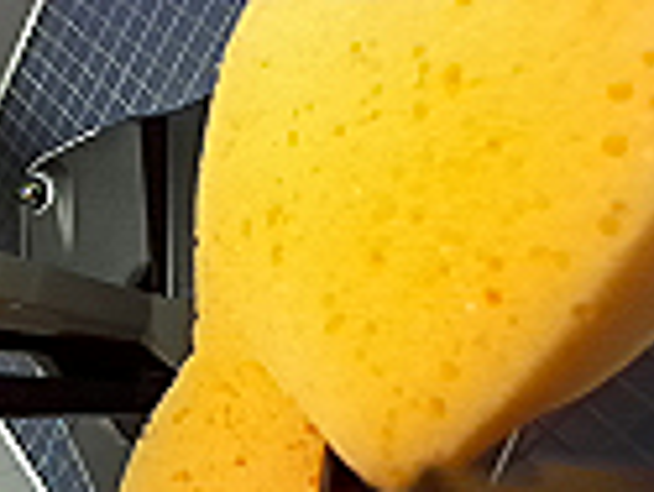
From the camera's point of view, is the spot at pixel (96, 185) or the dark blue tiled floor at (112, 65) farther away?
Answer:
The dark blue tiled floor at (112, 65) sits farther back.
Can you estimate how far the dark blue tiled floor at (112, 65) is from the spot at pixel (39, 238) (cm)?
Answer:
roughly 48.8 centimeters
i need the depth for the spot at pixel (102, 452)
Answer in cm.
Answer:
That's 49.8 centimeters.
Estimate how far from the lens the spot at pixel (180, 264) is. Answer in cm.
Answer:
The depth is 51.2 centimeters.
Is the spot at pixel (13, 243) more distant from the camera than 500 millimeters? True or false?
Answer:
true
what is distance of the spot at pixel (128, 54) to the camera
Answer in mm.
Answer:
Close to 883 millimeters.
